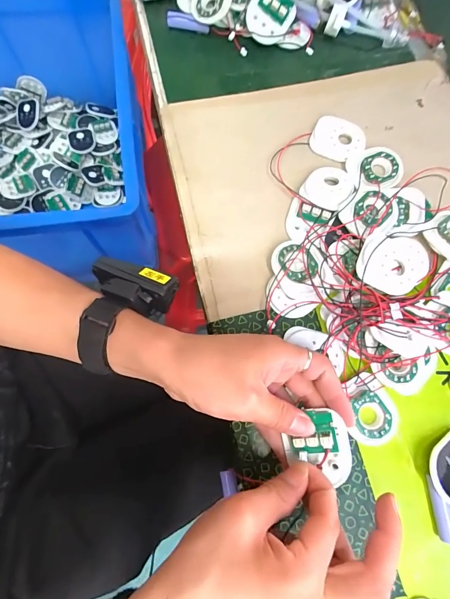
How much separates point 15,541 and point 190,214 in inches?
14.26

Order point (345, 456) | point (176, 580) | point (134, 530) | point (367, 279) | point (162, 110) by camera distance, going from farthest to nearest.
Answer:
point (162, 110) → point (134, 530) → point (367, 279) → point (345, 456) → point (176, 580)

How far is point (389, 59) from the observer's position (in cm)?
38.8

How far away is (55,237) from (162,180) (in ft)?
0.915

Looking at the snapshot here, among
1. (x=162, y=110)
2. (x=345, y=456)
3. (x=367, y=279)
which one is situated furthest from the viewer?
(x=162, y=110)

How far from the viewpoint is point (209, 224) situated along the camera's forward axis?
1.100ft

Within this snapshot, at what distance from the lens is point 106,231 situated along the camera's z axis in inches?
17.14

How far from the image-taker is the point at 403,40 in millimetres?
382

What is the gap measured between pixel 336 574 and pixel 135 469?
0.786 feet

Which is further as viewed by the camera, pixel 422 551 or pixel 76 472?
pixel 76 472

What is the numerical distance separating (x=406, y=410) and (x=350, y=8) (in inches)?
17.41

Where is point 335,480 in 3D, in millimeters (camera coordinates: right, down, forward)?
(81, 133, 242)

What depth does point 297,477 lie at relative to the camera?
0.233 meters

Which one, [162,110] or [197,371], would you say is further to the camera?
[162,110]

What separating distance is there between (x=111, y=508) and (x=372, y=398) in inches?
11.28

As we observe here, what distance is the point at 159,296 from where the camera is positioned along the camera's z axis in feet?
0.881

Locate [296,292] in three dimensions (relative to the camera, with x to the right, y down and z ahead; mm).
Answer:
(65, -6, 300)

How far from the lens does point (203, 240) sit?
12.86 inches

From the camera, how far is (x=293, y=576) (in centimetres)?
17.7

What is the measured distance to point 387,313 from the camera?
0.278 m

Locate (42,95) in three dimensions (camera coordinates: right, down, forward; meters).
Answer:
(-0.369, -0.413, 0.665)

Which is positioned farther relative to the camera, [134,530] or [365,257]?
[134,530]

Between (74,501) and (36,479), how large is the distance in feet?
0.150
